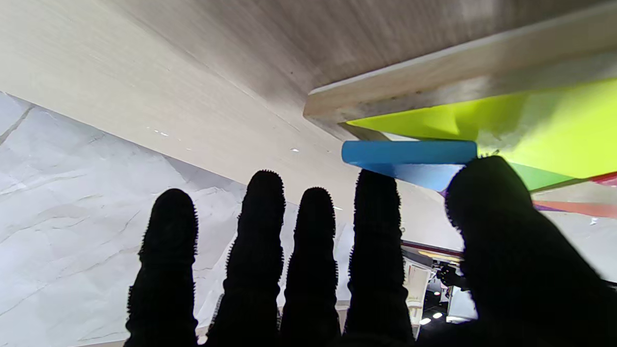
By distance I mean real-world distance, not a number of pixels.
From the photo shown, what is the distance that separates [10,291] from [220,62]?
37.4cm

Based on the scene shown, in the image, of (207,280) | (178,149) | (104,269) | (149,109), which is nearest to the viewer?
(149,109)

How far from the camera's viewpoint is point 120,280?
37.7 centimetres

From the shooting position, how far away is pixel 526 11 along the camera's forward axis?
65 mm

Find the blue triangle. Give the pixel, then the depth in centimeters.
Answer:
(410, 153), 9.6 centimeters

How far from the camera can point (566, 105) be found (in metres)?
0.072

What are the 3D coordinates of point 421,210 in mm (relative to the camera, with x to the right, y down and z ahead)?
(134, 44, 338)

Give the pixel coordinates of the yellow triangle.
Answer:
[555,129]

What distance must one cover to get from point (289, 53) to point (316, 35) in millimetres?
15

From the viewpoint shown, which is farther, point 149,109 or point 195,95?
point 149,109

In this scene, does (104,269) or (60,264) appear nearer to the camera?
(60,264)

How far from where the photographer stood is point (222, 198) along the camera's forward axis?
0.514 meters

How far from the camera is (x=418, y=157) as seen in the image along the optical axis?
0.095m

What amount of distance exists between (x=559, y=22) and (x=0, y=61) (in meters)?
0.259

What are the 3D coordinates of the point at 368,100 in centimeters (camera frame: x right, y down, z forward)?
(2.0, -2.4, 9.4)

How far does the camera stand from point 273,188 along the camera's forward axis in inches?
4.53

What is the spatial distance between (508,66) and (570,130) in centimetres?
3.4

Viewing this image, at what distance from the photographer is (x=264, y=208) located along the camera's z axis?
11.1 cm

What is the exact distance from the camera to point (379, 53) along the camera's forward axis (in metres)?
0.089
